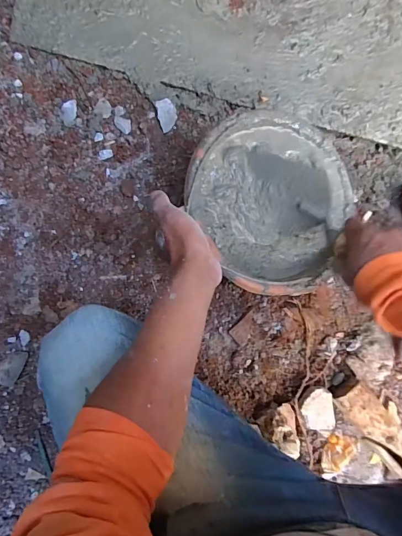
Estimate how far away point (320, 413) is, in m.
0.650
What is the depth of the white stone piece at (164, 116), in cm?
63.1
